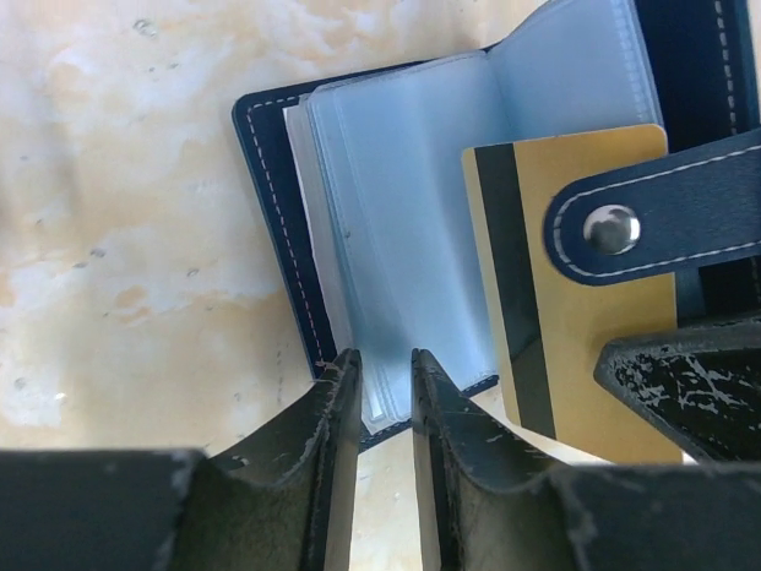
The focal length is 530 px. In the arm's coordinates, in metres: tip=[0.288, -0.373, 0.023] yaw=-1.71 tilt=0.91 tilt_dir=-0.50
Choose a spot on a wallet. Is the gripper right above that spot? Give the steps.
Wallet: at (607, 64)
Going straight down, the gripper lands at: (383, 362)
Gap right in the picture ≈ 0.025 m
Gap up in the picture ≈ 0.067 m
Picture right, in the arm's axes = (cos(yaw), sin(yaw)) = (cos(-1.71), sin(-1.71)) = (-0.139, -0.990)
Picture up, in the arm's axes = (-sin(yaw), cos(yaw)) = (0.990, -0.139)
Move = gap right · picture right + gap up · picture up = 0.025 · (-0.139, -0.990) + 0.067 · (0.990, -0.139) = (0.063, -0.034) m
New position = tip + move = (0.288, -0.373) + (0.063, -0.034) = (0.351, -0.407) m
Distance to move = √(0.063² + (-0.034)²) = 0.072 m
Lined up (within 0.02 m)? 0.072 ≥ 0.02, so no
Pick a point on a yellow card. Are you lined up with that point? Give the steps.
Yellow card: at (556, 317)
Going straight down, the gripper lands at: (383, 362)
Gap right in the picture ≈ 0.030 m
Gap up in the picture ≈ 0.014 m
Picture right, in the arm's axes = (cos(yaw), sin(yaw)) = (cos(-1.71), sin(-1.71)) = (-0.139, -0.990)
Picture up, in the arm's axes = (-sin(yaw), cos(yaw)) = (0.990, -0.139)
Move = gap right · picture right + gap up · picture up = 0.030 · (-0.139, -0.990) + 0.014 · (0.990, -0.139) = (0.010, -0.032) m
New position = tip + move = (0.288, -0.373) + (0.010, -0.032) = (0.298, -0.405) m
Distance to move = √(0.010² + (-0.032)²) = 0.034 m
Lined up (within 0.02 m)? 0.034 ≥ 0.02, so no
